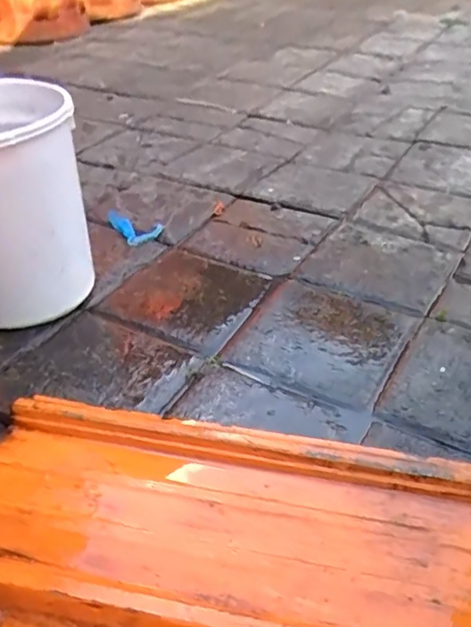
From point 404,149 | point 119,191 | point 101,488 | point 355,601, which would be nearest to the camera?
point 355,601

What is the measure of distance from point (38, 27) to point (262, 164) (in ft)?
4.941

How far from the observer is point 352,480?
0.518 m

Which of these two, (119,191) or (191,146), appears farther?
(191,146)

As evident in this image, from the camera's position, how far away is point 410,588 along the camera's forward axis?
0.425m

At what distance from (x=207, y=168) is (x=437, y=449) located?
2.677ft

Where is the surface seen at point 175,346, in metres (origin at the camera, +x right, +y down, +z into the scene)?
(-0.079, 0.047, 0.729)

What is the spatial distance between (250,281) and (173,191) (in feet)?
1.183

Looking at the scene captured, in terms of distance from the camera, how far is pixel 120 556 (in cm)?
45.8

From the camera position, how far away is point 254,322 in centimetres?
76.5

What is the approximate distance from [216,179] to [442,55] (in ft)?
5.154

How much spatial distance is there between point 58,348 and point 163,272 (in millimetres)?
240

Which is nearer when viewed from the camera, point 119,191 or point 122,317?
point 122,317

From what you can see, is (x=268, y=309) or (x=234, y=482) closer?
(x=234, y=482)

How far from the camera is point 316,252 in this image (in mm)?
918

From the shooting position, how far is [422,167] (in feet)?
4.047

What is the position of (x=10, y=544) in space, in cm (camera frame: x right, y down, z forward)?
(-20.2, 20.8, 47.2)

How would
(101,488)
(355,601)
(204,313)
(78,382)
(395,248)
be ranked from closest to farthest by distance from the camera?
(355,601), (101,488), (78,382), (204,313), (395,248)

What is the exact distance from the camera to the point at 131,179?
1.202m

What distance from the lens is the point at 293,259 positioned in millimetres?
899

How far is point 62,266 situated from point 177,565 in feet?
1.448

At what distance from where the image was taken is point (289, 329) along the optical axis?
29.63 inches

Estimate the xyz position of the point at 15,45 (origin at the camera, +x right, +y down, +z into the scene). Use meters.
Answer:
(-0.846, -1.014, 2.331)
